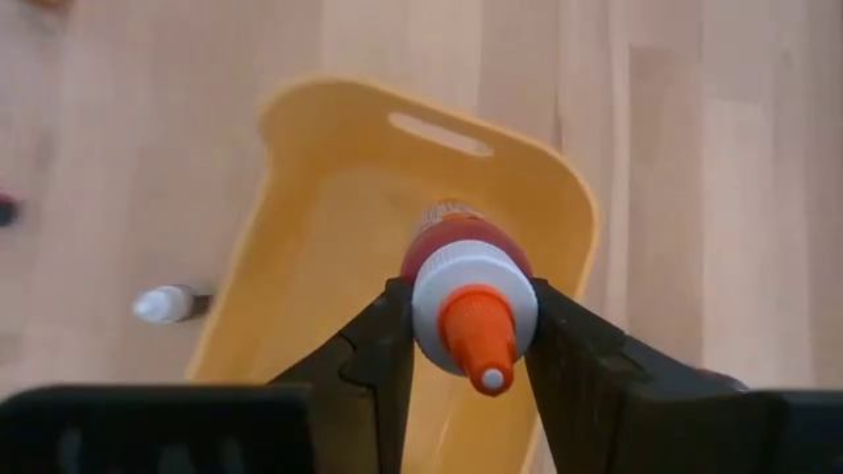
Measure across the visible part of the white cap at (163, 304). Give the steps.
Physical span: about 1.7 cm
Opposite edges: (163, 286), (163, 323)
Span in pixels = 323 - 286 = 37 px
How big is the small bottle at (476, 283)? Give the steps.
Physical span: about 3.5 cm
Opposite edges: (436, 364), (502, 232)
Span in pixels = sqrt((502 - 436)^2 + (364 - 232)^2) = 148 px
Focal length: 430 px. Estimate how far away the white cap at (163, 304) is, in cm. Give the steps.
Distance = focal length * physical span / span in pixels = 430 * 1.7 / 37 = 19.8 cm
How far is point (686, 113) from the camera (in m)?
0.262
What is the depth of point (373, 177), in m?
0.235
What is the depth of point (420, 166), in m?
0.221
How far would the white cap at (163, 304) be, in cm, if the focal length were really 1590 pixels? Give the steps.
Distance = focal length * physical span / span in pixels = 1590 * 1.7 / 37 = 73.1 cm
